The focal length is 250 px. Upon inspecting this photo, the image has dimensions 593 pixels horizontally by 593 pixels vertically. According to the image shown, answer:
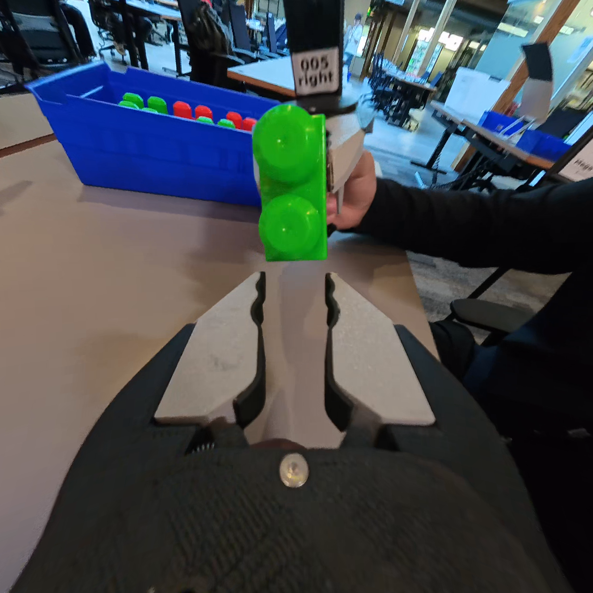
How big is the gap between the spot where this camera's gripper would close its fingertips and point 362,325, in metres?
0.069

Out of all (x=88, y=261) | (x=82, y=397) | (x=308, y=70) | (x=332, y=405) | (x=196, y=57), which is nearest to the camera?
(x=332, y=405)

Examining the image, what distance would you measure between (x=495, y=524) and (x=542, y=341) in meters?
0.407

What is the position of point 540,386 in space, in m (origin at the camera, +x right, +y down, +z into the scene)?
(0.307, 0.113, 0.313)

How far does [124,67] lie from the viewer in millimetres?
3725

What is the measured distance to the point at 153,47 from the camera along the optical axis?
468.5 centimetres

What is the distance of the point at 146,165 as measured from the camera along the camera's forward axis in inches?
12.46

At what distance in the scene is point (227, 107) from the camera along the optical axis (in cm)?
44.2

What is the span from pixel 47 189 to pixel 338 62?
0.363m

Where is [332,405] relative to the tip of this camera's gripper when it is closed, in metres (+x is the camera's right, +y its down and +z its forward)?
(0.011, 0.047, -0.079)

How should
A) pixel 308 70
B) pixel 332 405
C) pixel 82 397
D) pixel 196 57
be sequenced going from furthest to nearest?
pixel 196 57, pixel 308 70, pixel 82 397, pixel 332 405

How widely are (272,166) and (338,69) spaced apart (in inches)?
7.51

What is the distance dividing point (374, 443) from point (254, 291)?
0.242 ft

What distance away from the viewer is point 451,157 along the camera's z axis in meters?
3.943

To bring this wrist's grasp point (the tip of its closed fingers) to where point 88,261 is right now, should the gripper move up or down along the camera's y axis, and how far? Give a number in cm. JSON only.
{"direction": "up", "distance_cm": 2.0}

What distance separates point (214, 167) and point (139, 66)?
15.579ft

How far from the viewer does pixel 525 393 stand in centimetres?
32.6

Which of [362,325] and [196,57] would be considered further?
[196,57]

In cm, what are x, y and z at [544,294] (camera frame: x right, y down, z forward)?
(195.8, -1.8, 196.5)

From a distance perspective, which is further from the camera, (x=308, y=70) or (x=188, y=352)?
(x=308, y=70)

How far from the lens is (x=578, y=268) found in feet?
1.070

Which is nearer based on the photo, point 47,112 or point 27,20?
point 47,112

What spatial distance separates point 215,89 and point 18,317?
1.448 ft

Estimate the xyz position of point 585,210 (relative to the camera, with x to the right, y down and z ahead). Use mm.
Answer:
(355, -106, 306)

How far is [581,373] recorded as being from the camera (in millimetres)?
281

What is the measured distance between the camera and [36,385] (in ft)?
0.547

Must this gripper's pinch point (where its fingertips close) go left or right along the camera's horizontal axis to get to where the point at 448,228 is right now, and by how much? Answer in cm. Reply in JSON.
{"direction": "right", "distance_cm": 21.1}
